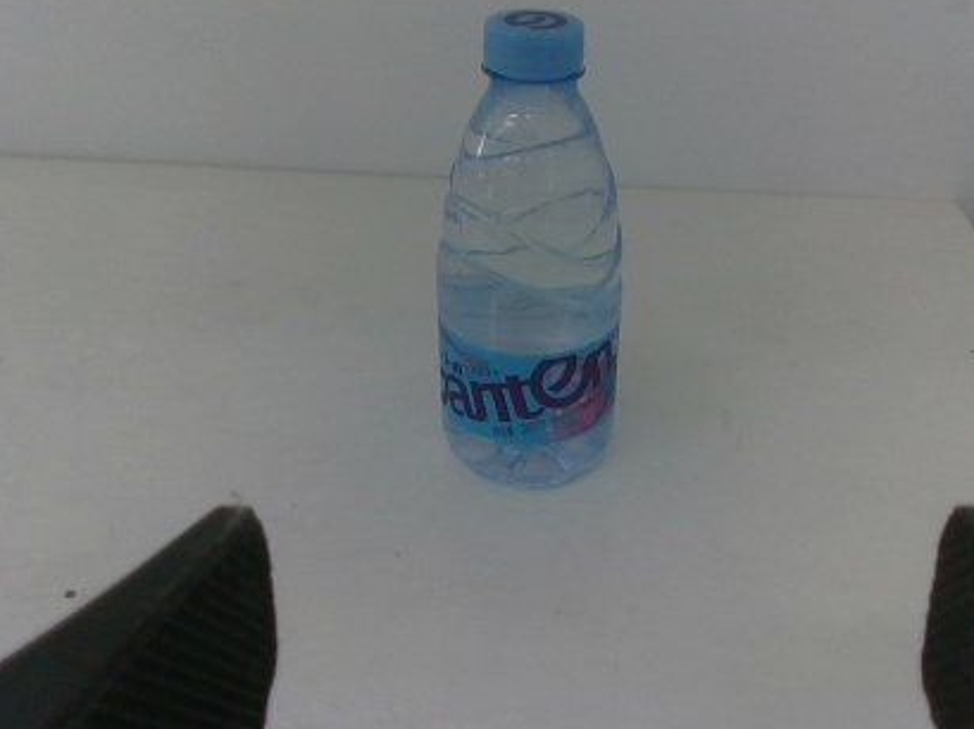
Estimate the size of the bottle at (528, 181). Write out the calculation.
Actual size ≈ 16.5 cm
Edges: (528, 10), (528, 484)
Apparent size = 484 - 10 = 474 px
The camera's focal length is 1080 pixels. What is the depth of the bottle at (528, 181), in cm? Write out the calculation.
Depth = focal length × actual size / apparent size = 1080 × 16.5 / 474 = 37.6 cm
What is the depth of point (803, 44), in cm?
59.7
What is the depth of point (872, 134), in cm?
62.2
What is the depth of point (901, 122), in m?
0.617
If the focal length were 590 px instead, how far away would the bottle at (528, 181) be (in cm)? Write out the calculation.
Depth = focal length × actual size / apparent size = 590 × 16.5 / 474 = 20.5 cm
